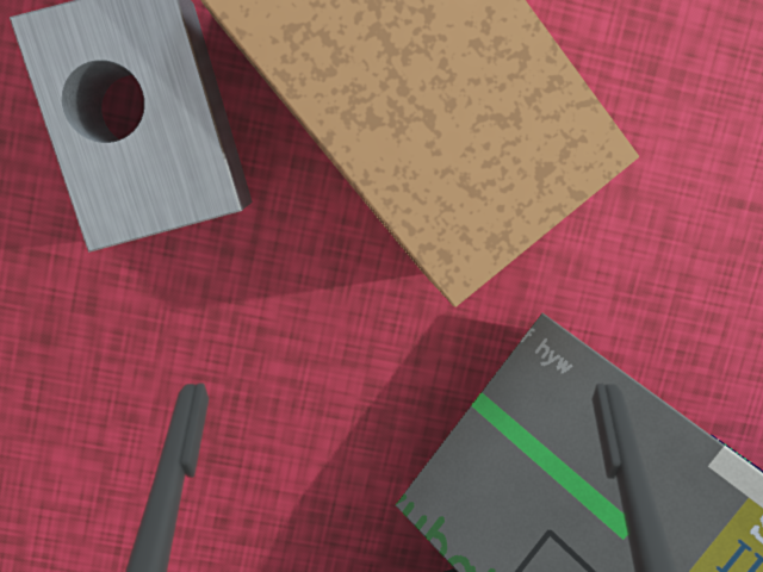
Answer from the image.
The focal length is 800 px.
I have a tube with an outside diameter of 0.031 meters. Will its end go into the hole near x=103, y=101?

No.

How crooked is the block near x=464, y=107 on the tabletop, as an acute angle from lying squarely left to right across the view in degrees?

51

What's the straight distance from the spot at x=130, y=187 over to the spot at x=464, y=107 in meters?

0.090

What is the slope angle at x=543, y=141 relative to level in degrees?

0

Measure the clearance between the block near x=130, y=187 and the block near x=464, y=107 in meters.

0.004

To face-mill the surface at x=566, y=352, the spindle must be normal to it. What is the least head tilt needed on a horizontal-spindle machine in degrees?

45

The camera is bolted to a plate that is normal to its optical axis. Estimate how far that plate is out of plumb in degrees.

80

